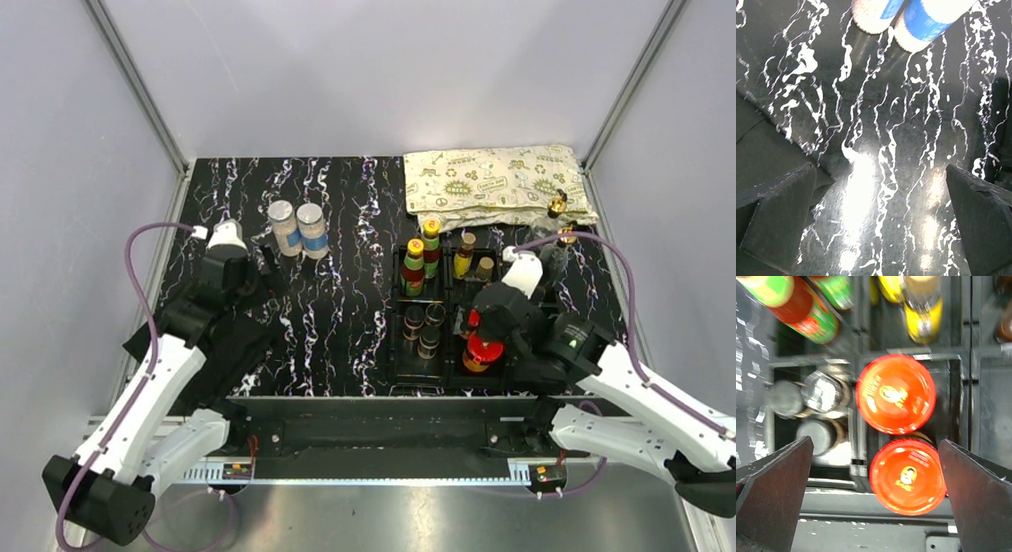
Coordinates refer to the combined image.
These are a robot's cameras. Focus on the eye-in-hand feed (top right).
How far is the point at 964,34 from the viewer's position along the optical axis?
37.0 centimetres

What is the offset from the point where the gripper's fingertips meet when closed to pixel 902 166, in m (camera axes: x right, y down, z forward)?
(0.037, 0.022, 0.186)

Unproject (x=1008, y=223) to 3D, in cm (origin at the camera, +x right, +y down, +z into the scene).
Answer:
(4.7, 3.0, 7.5)

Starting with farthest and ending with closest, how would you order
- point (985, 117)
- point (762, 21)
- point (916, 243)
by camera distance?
point (985, 117) > point (916, 243) > point (762, 21)

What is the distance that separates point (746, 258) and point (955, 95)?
0.354m

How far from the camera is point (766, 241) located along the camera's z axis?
86 millimetres

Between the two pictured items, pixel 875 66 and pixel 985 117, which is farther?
pixel 985 117

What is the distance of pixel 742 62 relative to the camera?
0.287 m

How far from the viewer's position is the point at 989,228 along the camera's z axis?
0.290 feet

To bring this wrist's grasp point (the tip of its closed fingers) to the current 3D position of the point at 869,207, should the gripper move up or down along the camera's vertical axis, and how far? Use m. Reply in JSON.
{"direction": "down", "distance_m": 0.079}

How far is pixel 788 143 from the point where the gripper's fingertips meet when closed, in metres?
0.168

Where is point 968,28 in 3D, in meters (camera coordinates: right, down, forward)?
(0.160, -0.185, 0.372)

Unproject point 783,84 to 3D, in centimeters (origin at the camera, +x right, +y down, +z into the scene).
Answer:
(-11.7, -6.9, 29.8)

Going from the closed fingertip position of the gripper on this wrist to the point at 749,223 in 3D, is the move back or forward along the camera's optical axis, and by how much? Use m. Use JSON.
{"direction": "back", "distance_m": 0.074}

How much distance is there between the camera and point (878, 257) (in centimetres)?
32.2

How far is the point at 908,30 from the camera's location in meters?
0.301

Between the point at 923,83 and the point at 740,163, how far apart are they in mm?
270

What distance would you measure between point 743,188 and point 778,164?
4.7 cm

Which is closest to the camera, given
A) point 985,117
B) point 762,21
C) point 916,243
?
point 762,21

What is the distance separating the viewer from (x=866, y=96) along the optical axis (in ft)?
1.065

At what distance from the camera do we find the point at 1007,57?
39.1 cm

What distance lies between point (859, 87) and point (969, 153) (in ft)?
0.686

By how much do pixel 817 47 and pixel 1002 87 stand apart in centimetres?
31.7

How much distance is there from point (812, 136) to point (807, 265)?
0.566 feet

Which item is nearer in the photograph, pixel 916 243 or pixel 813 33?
pixel 813 33

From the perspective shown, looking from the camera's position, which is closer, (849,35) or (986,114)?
(849,35)

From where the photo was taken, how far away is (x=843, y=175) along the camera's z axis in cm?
31.4
